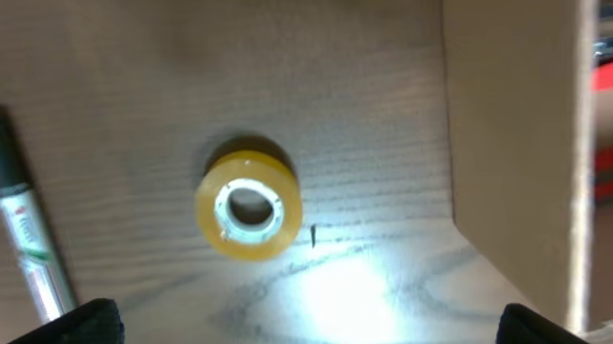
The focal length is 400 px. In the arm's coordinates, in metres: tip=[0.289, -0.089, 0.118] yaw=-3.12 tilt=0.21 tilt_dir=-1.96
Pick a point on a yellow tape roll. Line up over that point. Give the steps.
Yellow tape roll: at (245, 170)
Going straight down, the gripper lands at: (285, 190)
Error right in the image: about -0.019 m
Error up in the image: about 0.010 m
Image right, in the arm's axes = (cos(yaw), sin(yaw)) = (cos(-3.12), sin(-3.12)) = (-1.000, -0.022)
Image up, in the arm's axes = (-sin(yaw), cos(yaw)) = (0.022, -1.000)
Move = error right * image right + error up * image up = -0.019 * (-1.000, -0.022) + 0.010 * (0.022, -1.000) = (0.019, -0.010) m
Goal = tip + move = (0.289, -0.089) + (0.019, -0.010) = (0.308, -0.099) m
Length of the move = sqrt(0.019^2 + (-0.010)^2) = 0.021 m
Lined up before the move (within 0.02 m)? 0.021 >= 0.02, so no
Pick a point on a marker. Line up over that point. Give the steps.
Marker: at (14, 198)
Going straight down, the gripper lands at: (285, 190)
Error right in the image: about -0.135 m
Error up in the image: about -0.005 m
Image right, in the arm's axes = (cos(yaw), sin(yaw)) = (cos(-3.12), sin(-3.12)) = (-1.000, -0.022)
Image up, in the arm's axes = (-sin(yaw), cos(yaw)) = (0.022, -1.000)
Move = error right * image right + error up * image up = -0.135 * (-1.000, -0.022) + (-0.005) * (0.022, -1.000) = (0.135, 0.008) m
Goal = tip + move = (0.289, -0.089) + (0.135, 0.008) = (0.424, -0.081) m
Length of the move = sqrt(0.135^2 + 0.008^2) = 0.135 m
Lined up before the move (within 0.02 m)? 0.135 >= 0.02, so no
